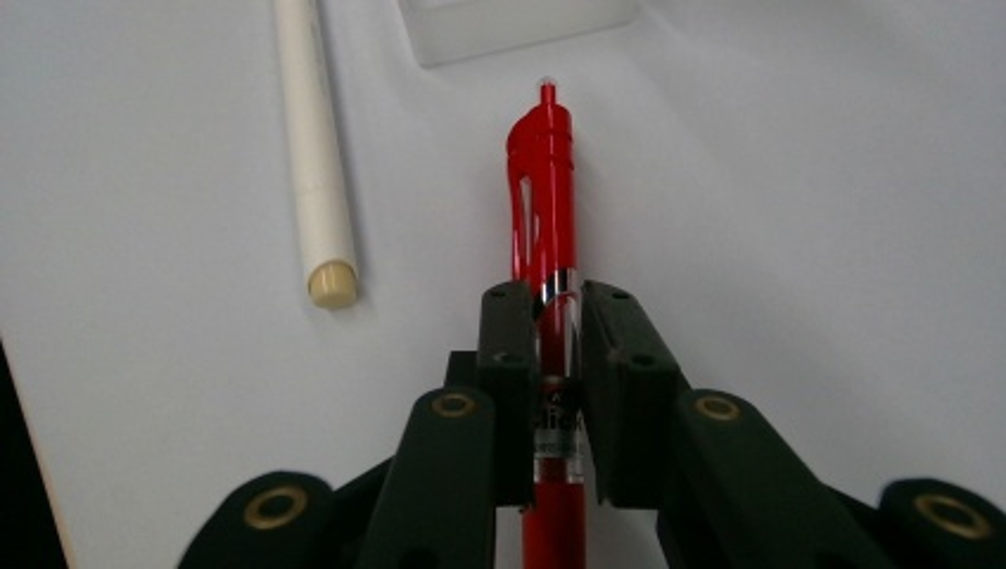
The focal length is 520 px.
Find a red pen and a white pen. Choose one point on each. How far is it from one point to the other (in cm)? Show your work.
Red pen: pixel (539, 141), depth: about 10.3 cm
White pen: pixel (326, 254), depth: about 12.6 cm
Gap across the image: about 5.5 cm
Depth gap = 12.6 - 10.3 = 2.3 cm
Straight-line distance = sqrt(gap across the image^2 + depth gap^2) = sqrt(5.5^2 + 2.3^2) = 6.0 cm
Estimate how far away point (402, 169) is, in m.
0.144
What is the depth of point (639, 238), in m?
0.134
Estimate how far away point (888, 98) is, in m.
0.142
